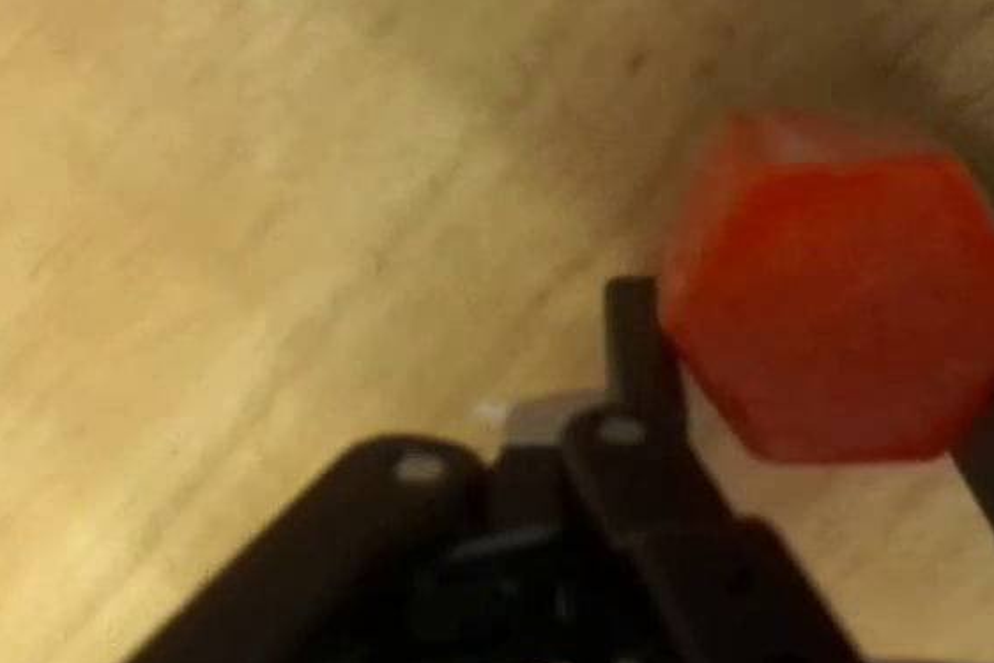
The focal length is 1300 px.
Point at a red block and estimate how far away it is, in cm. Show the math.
Location: (853, 290)
Edges: (813, 464), (885, 136)
Size in pixels = √((885 − 813)² + (464 − 136)²) = 336 px
Actual size ≈ 3.9 cm
Depth = focal length × actual size / size in pixels = 1300 × 3.9 / 336 = 15.1 cm
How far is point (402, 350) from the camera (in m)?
0.183
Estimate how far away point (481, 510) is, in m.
0.122
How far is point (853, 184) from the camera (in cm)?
13.6
